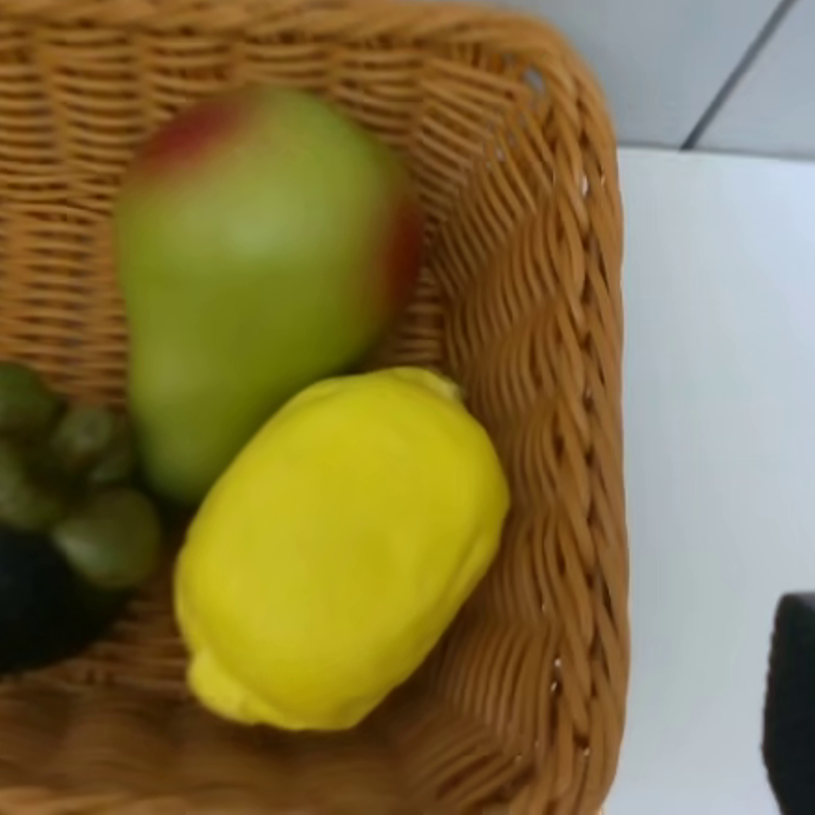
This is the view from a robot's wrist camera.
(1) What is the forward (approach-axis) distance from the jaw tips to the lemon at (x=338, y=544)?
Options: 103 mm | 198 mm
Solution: 103 mm
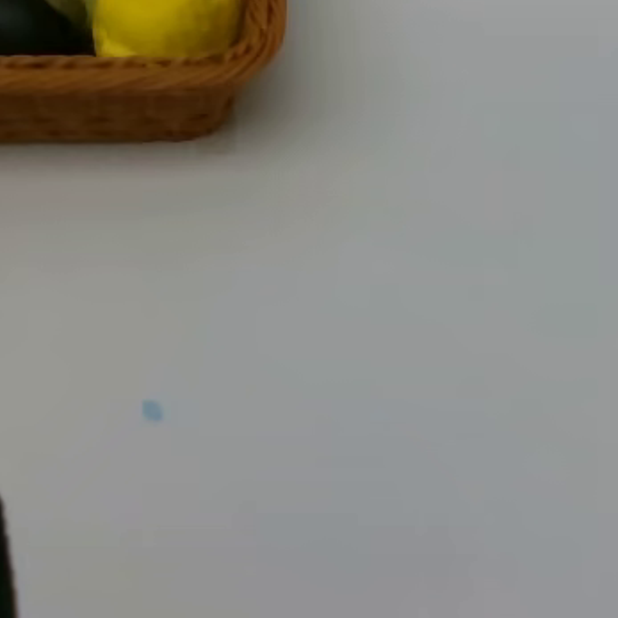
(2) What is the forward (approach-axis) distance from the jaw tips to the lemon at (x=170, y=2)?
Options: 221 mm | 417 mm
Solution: 417 mm
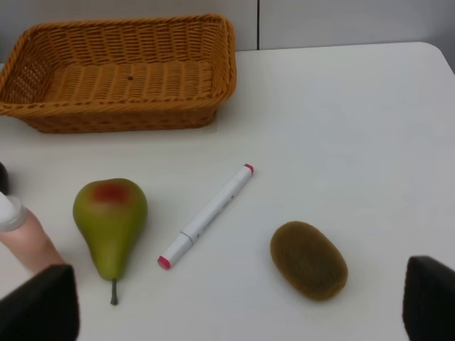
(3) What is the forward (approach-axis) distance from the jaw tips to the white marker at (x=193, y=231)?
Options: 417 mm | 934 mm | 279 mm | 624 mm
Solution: 279 mm
